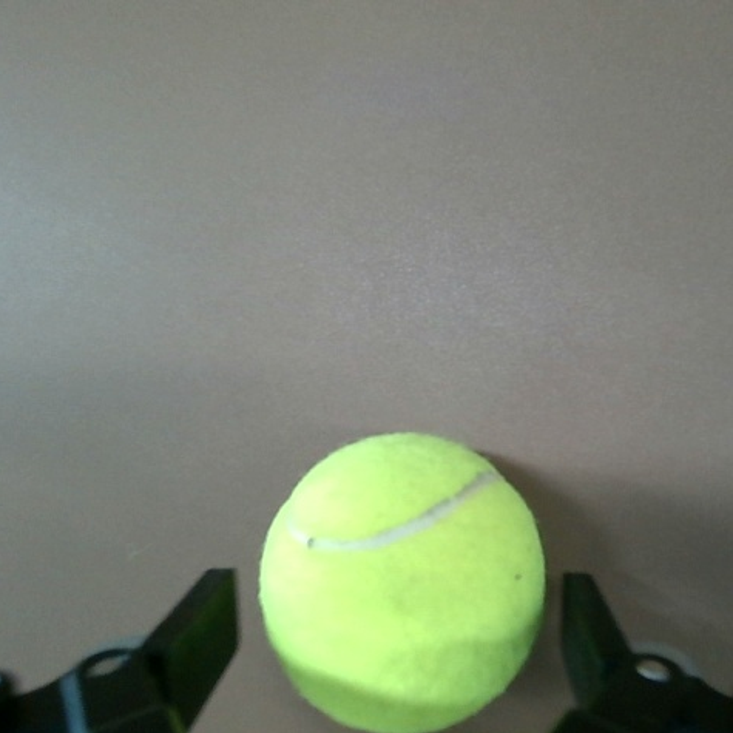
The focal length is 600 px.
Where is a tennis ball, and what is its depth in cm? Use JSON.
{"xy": [403, 570], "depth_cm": 12.4}
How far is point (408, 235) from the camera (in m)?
0.180
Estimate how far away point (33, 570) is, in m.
0.208
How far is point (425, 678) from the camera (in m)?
0.121
